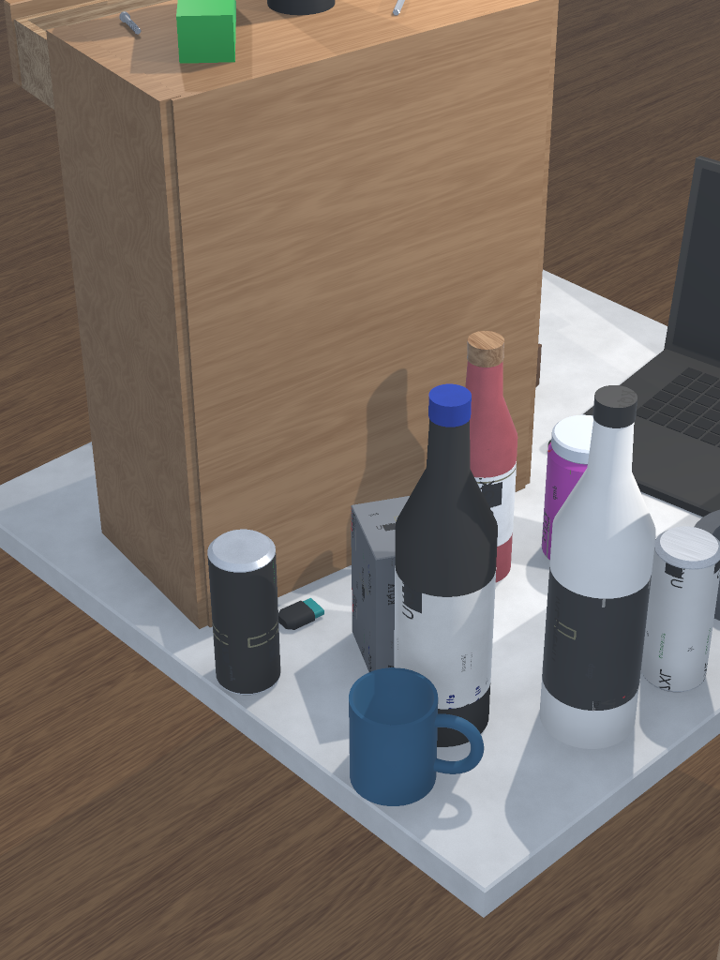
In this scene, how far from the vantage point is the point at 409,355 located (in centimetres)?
150.0

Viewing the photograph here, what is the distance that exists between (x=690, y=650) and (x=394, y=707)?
24.4cm

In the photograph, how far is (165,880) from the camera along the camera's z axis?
2.363 meters

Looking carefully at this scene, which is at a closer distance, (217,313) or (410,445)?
(217,313)

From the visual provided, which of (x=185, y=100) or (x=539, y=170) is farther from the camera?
(x=539, y=170)

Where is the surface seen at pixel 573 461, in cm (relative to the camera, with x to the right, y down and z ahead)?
(18.1, -1.5, 150.6)

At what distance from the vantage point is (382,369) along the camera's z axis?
148.9 cm

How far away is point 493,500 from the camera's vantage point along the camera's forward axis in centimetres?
150.6

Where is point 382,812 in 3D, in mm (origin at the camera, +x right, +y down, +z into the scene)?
(17, 249, 1333)

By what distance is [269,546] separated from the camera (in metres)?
1.383

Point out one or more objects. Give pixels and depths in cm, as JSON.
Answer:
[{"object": "bottle", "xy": [447, 571], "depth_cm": 129.0}, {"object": "plug", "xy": [300, 614], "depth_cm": 150.7}]

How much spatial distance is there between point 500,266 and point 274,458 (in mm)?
257

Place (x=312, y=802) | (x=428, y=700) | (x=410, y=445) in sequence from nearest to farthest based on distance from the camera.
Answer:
1. (x=428, y=700)
2. (x=410, y=445)
3. (x=312, y=802)

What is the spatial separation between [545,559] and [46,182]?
2790mm

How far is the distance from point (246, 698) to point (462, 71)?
1.729 ft

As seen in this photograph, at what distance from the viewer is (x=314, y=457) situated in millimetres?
1490

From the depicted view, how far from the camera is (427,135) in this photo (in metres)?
1.395

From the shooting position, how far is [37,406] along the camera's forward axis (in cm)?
332.7
